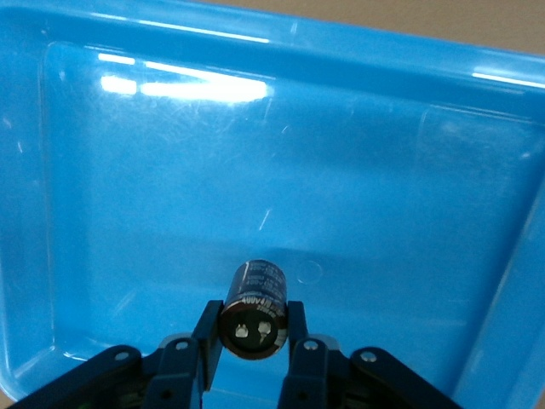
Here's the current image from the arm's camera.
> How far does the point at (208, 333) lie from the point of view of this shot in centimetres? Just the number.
13.0
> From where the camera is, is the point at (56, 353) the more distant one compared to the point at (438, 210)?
yes
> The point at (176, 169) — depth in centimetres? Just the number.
19.5
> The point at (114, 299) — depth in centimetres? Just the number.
22.5
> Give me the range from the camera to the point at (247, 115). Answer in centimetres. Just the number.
18.3
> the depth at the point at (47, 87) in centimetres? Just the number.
18.7
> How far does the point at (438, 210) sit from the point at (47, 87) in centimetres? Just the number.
23.4
